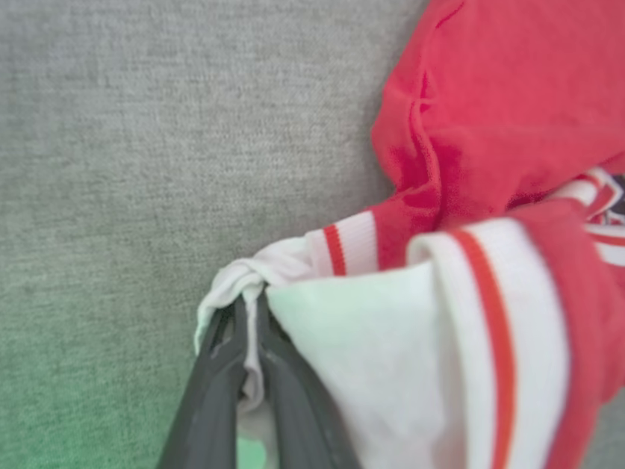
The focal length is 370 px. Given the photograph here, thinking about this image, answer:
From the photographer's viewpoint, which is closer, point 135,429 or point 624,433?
point 135,429

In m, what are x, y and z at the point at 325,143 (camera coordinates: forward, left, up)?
(0.109, -0.004, 0.026)

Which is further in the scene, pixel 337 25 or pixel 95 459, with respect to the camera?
pixel 337 25

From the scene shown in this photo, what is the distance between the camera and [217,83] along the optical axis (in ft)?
0.329

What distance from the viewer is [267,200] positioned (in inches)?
4.01

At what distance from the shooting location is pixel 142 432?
0.088 meters

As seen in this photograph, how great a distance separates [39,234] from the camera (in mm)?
82

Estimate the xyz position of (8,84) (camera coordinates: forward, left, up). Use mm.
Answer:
(83, 78, 39)

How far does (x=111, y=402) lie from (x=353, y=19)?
5.12 inches

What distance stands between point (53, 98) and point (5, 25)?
0.024m

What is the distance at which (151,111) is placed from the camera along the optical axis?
9.4cm

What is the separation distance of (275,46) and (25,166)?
0.076 m

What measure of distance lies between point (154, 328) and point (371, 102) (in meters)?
0.091

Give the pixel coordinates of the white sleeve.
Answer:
(375, 335)

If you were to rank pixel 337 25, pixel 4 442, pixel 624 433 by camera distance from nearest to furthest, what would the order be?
pixel 4 442, pixel 337 25, pixel 624 433

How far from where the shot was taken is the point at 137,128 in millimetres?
92

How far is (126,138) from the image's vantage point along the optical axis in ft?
0.298

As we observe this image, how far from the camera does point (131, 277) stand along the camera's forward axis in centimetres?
8.9
